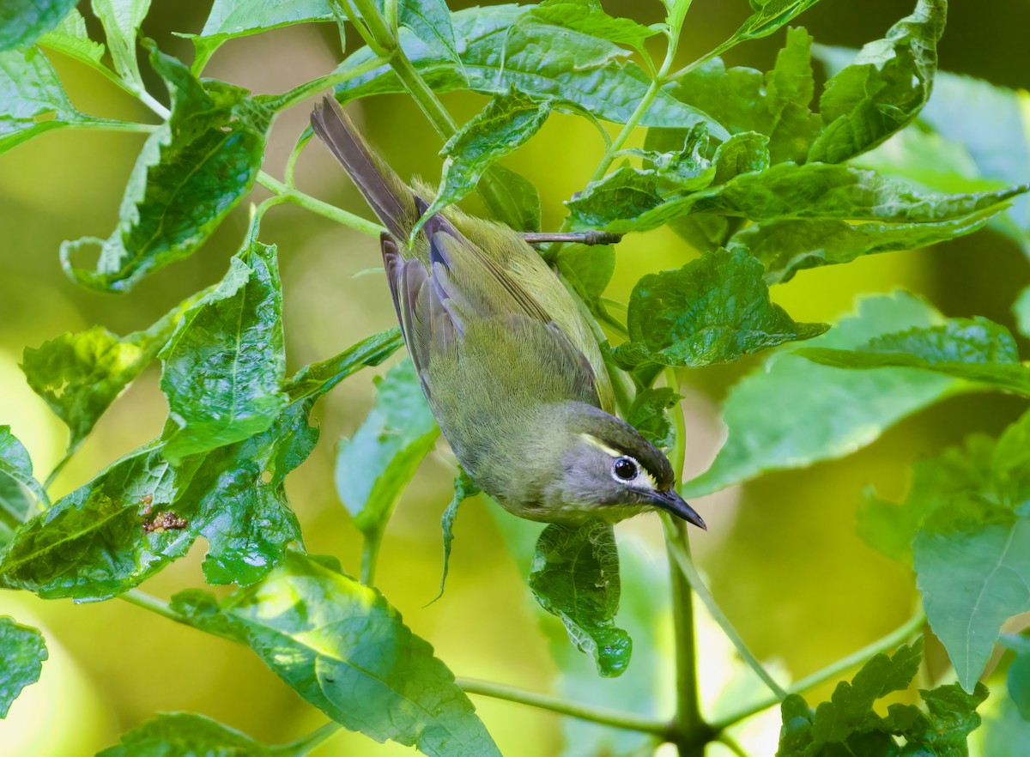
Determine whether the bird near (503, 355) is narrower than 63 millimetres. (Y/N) Y
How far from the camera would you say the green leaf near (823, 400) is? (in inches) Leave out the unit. 11.8
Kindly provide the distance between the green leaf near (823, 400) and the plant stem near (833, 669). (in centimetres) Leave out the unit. 5.8
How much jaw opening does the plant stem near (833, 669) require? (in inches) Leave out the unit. 0.1
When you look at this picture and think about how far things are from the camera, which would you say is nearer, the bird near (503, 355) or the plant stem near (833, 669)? plant stem
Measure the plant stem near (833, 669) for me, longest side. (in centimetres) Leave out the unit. 4.1
